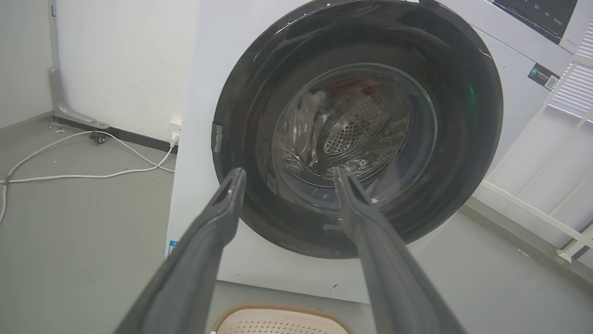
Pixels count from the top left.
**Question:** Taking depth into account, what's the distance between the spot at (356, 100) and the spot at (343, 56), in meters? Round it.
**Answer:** 0.10 meters.

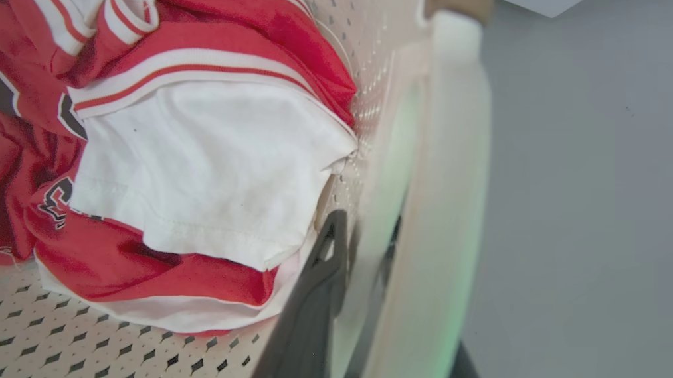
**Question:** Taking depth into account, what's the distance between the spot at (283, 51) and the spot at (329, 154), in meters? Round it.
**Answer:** 0.06 meters.

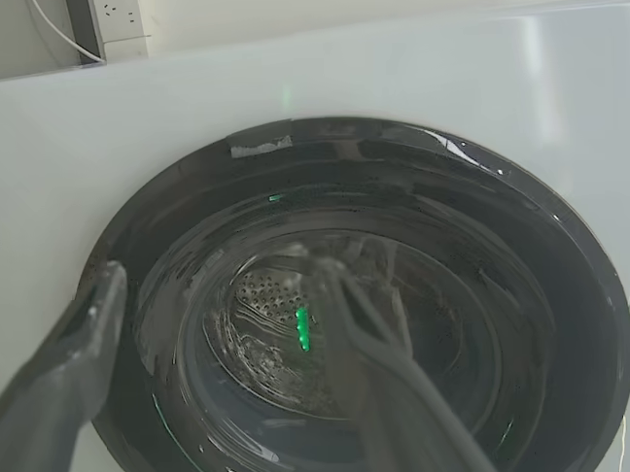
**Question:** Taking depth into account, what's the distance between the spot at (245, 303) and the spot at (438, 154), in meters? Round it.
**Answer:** 0.25 meters.

